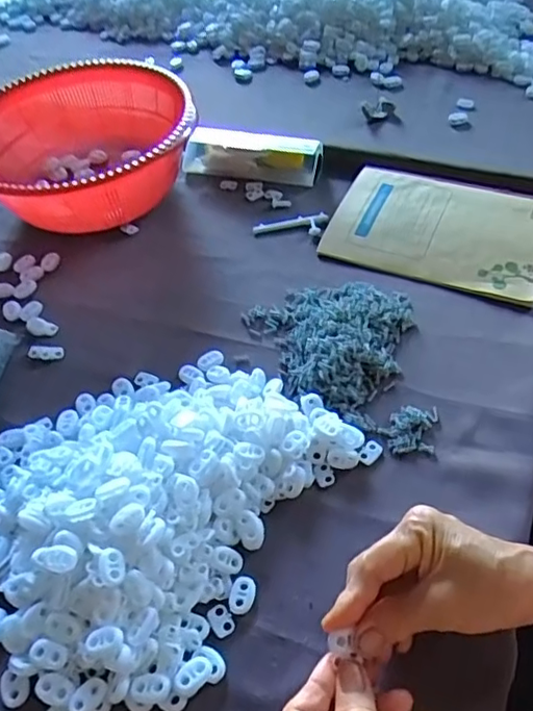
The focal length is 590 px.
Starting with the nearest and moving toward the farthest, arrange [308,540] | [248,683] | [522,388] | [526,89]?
[248,683] < [308,540] < [522,388] < [526,89]

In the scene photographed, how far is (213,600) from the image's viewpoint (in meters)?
0.37

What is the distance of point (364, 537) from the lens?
39.1 centimetres

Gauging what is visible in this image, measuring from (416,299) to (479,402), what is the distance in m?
0.12

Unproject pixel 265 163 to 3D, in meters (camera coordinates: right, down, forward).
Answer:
(0.001, -0.213, 0.672)

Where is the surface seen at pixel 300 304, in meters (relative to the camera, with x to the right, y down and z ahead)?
(0.031, -0.045, 0.532)

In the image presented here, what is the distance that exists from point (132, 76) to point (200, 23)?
0.28 m

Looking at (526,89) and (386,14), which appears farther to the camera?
(386,14)

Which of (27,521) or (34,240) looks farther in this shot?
(34,240)

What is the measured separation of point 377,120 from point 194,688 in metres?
0.62

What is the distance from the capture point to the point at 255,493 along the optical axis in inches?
16.05

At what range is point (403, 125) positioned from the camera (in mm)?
700

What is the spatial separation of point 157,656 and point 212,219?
424 millimetres

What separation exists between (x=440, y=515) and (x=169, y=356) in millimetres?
286

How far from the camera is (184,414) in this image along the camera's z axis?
0.43m

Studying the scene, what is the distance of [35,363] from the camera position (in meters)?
0.54

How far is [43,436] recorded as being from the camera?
467mm

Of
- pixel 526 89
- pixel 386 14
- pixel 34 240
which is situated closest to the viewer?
pixel 34 240

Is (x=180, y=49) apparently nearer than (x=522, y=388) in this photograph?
No

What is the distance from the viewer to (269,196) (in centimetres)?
65.3

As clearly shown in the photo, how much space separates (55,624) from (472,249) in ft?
1.48

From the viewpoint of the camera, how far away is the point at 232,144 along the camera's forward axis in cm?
66.7

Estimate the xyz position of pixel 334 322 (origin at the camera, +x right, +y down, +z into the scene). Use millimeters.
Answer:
(58, -27, 496)
